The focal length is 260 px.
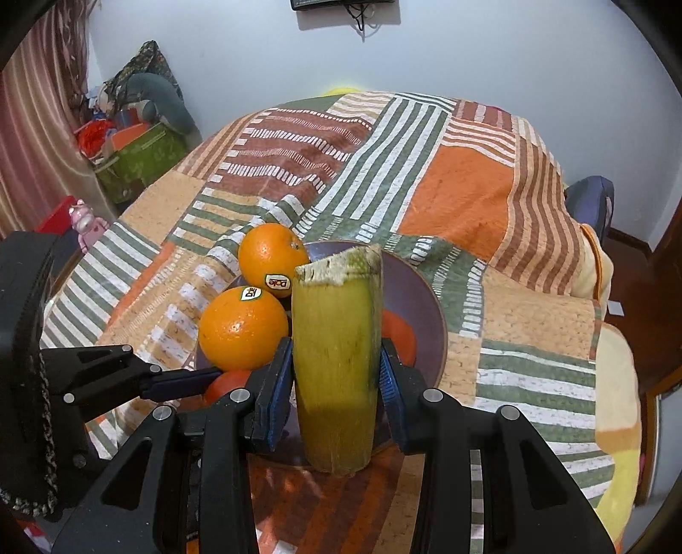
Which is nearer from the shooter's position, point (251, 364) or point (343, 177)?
point (251, 364)

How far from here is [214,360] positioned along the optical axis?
16.2cm

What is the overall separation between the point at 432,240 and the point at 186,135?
1548 millimetres

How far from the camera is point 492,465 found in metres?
0.05

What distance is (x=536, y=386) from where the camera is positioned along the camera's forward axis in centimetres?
13.7

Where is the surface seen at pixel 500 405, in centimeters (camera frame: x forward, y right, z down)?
(13.5, 11.1, 8.2)

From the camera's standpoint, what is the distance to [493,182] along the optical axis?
0.26m

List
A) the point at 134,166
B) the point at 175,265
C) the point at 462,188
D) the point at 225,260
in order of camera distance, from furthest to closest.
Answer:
1. the point at 134,166
2. the point at 175,265
3. the point at 462,188
4. the point at 225,260

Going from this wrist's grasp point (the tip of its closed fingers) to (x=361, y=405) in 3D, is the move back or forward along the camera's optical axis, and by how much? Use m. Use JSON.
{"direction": "back", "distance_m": 0.029}

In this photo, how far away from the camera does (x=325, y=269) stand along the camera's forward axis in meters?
0.09

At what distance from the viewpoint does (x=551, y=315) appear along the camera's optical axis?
162 mm

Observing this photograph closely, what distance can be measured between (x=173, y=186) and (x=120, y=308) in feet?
0.68

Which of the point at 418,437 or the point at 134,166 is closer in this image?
the point at 418,437

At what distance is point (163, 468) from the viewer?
4.4cm

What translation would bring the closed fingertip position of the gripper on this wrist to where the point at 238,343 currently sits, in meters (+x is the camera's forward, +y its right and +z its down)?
(0.027, -0.061, 0.002)

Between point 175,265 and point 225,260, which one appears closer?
point 225,260

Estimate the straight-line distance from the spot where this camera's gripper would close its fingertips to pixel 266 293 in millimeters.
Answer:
74

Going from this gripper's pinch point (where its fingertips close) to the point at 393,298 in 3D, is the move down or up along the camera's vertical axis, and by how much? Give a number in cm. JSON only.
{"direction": "up", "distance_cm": 2.4}

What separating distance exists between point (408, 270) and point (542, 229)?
19.0cm

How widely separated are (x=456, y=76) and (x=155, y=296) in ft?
3.89

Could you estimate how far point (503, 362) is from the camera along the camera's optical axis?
6.13 inches

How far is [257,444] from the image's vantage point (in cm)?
6.3

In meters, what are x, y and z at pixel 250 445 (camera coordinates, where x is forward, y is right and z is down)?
(0.064, -0.024, 0.048)

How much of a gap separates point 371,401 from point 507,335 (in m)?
0.13

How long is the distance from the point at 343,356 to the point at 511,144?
0.42 m

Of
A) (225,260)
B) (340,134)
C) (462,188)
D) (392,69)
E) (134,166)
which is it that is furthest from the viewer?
(134,166)

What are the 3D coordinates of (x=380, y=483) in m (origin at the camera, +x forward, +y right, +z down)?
(0.120, 0.028, 0.118)
